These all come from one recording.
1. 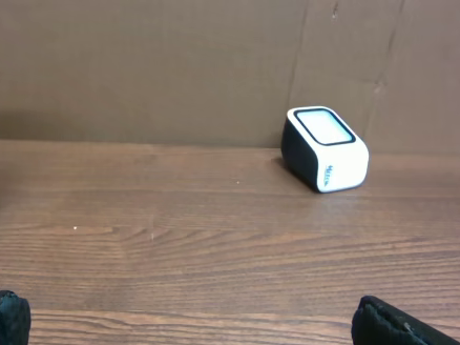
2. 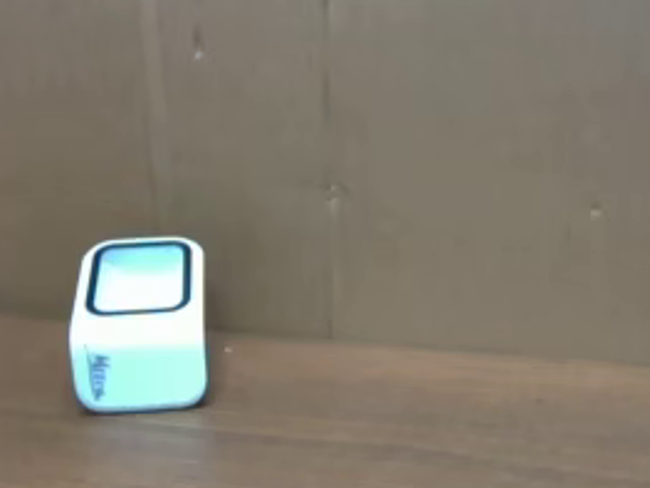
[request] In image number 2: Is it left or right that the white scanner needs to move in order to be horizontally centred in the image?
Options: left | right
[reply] right
